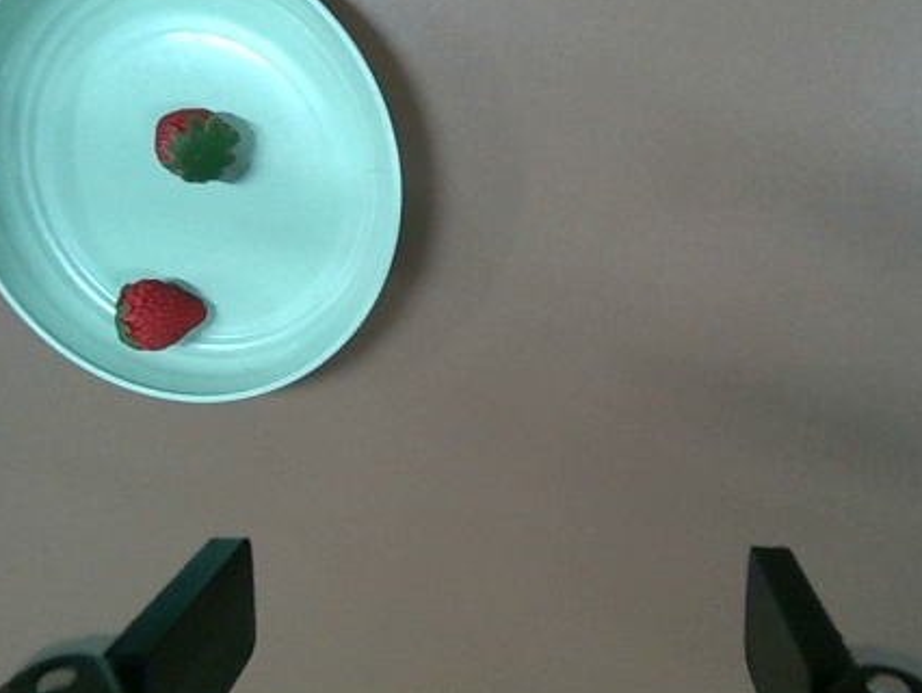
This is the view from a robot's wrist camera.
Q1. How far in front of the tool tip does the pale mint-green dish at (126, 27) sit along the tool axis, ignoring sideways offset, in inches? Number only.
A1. 7.9

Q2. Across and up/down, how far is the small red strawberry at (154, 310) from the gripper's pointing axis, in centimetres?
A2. 16.4 to the left / 2.9 up

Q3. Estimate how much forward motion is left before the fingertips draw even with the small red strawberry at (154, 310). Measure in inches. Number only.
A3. 8.0

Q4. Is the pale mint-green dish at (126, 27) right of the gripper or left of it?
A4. left

